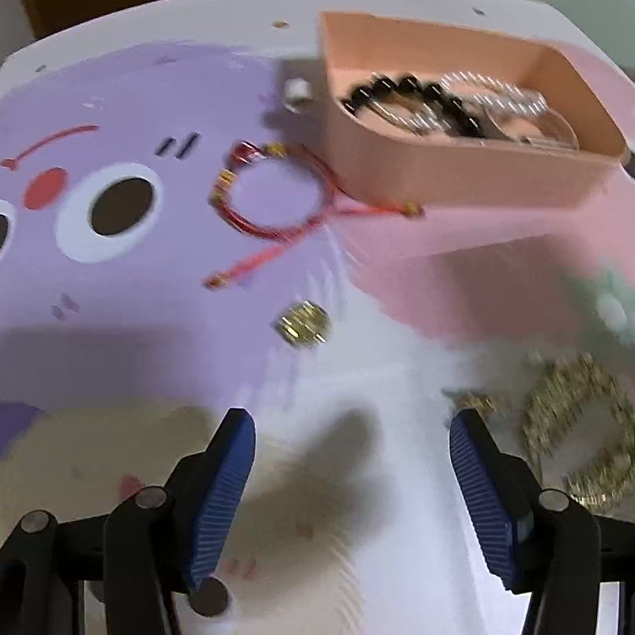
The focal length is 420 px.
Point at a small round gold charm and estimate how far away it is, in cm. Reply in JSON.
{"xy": [306, 323], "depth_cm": 17.6}
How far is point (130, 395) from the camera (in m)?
0.16
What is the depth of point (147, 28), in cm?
27.9
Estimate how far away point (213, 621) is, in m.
0.12
